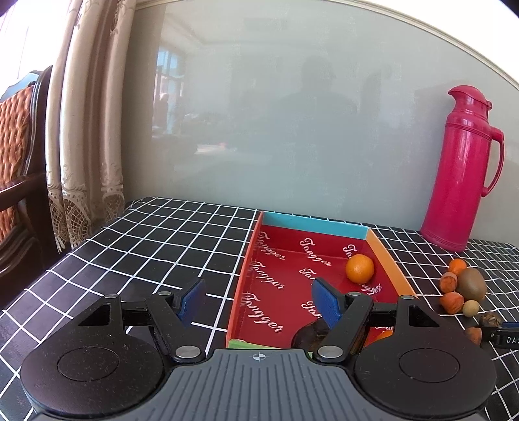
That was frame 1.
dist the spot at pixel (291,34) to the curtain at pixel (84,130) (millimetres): 515
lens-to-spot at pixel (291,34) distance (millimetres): 412
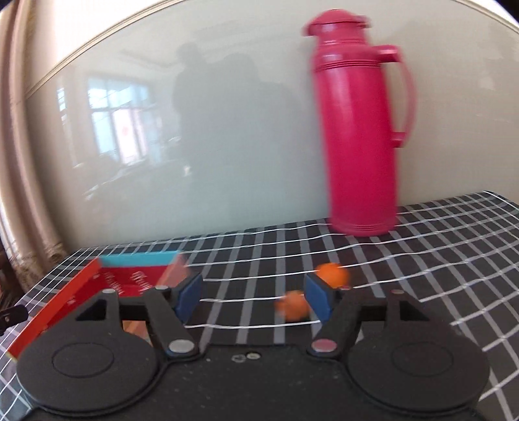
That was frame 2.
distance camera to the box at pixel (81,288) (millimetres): 282
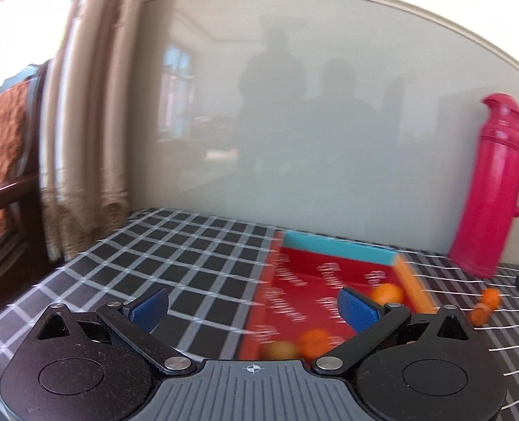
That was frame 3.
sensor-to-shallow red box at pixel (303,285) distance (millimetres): 309
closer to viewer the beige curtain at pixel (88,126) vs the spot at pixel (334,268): spot at pixel (334,268)
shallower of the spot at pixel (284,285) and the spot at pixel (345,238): spot at pixel (284,285)
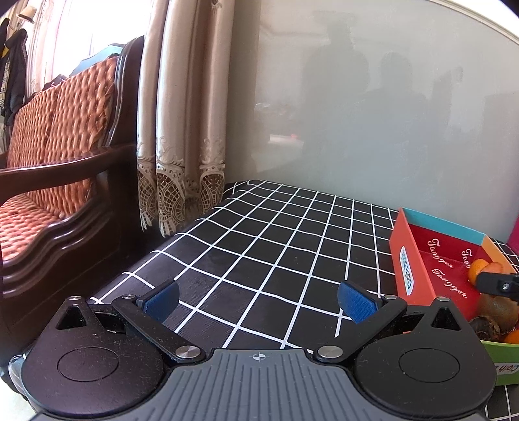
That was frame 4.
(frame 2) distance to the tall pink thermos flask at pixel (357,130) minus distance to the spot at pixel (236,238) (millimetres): -134
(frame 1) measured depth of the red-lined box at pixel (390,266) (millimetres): 249
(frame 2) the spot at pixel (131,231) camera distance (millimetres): 556
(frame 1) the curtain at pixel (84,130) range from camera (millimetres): 420
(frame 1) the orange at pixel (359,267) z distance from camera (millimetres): 285
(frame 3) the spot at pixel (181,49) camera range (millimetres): 474
